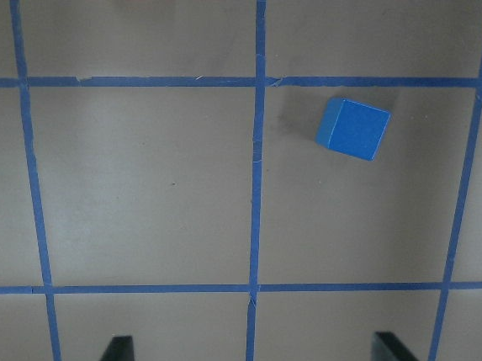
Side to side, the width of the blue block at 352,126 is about 6.2 cm.
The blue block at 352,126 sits 37.2 cm from the camera.
